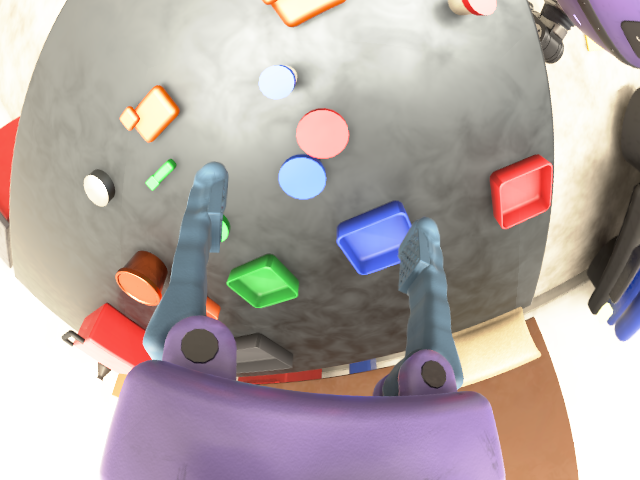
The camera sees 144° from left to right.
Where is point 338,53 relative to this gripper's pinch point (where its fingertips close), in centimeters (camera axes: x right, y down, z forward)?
(1.6, -15.5, 5.4)

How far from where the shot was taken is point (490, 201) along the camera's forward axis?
28.8cm

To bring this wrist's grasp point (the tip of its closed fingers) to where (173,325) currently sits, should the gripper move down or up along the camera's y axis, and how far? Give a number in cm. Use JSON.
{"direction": "down", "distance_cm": 3.8}

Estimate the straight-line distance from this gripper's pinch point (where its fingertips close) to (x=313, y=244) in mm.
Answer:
216

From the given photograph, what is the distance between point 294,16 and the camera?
0.15 metres

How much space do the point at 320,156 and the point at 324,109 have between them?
1.96 inches

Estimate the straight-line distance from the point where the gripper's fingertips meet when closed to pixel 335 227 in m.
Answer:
0.20

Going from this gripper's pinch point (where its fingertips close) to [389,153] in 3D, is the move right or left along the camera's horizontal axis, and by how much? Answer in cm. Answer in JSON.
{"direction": "right", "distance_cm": 7.4}

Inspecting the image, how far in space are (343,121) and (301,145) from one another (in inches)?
1.93

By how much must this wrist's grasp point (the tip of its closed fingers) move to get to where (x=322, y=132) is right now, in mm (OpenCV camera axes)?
(2, -90, 100)

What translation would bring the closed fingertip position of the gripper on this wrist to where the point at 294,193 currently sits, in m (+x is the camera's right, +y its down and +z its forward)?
(-0.030, -0.036, 0.149)

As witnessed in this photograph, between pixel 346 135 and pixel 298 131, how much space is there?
48 millimetres

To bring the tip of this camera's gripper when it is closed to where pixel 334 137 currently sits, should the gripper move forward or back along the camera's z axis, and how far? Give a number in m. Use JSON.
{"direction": "forward", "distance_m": 0.103}

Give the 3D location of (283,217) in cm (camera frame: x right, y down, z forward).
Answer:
(-4.6, -2.9, 32.0)

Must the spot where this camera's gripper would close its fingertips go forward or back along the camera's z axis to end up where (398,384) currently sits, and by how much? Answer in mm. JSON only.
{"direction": "back", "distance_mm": 71}

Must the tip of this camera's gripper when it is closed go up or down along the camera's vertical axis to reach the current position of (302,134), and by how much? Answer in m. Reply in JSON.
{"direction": "up", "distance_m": 0.088}

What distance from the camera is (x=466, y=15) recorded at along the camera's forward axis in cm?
14.5

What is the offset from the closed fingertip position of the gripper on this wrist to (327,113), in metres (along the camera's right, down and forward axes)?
(0.006, -0.104, 0.087)

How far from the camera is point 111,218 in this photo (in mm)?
325

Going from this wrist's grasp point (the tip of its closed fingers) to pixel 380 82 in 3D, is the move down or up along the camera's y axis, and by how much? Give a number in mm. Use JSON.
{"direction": "up", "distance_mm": 134}
